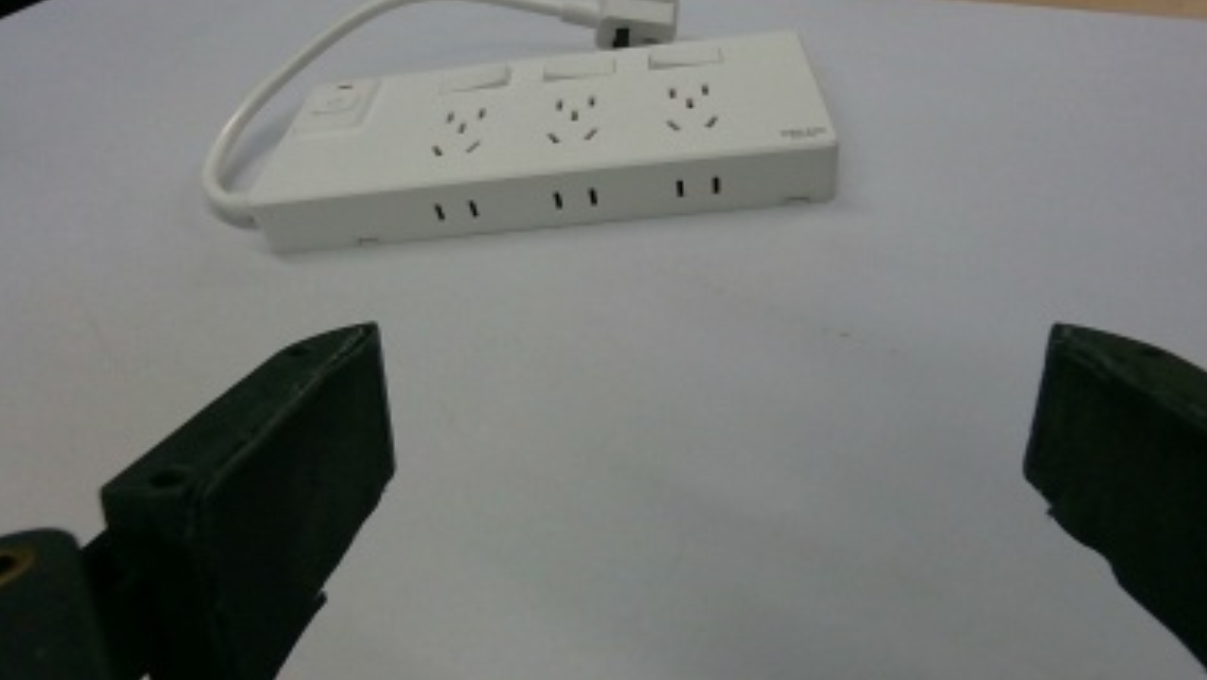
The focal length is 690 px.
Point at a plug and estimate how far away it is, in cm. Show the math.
Location: (636, 7)
Edge pixels: (598, 17), (674, 17)
Span in pixels = 674 − 598 = 76 px
Real span ≈ 3.4 cm
Distance = focal length × real span ÷ span in pixels = 690 × 3.4 ÷ 76 = 30.9 cm
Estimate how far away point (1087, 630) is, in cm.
14.2
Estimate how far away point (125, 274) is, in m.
0.264
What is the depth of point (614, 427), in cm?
19.0
